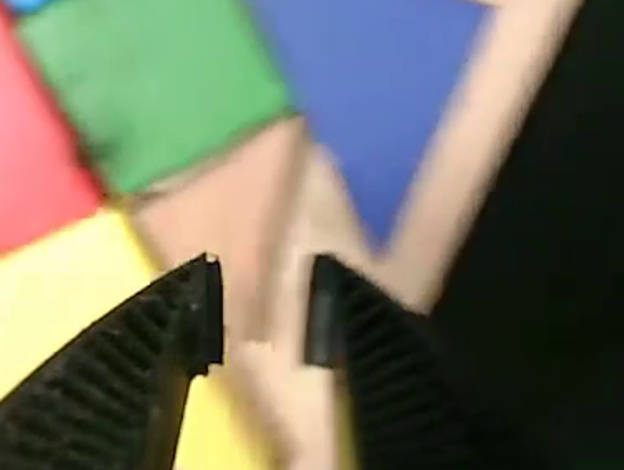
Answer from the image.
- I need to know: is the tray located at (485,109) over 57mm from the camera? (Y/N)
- Y.
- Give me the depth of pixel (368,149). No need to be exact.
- About 137mm.
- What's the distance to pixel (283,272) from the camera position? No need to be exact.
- About 146mm.
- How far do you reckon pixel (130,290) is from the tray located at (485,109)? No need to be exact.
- About 75mm.
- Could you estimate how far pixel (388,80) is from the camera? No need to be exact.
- About 132mm.
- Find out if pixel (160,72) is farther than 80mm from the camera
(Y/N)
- Y.
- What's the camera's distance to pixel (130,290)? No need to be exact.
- About 147mm.
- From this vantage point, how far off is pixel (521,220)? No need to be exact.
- About 145mm.
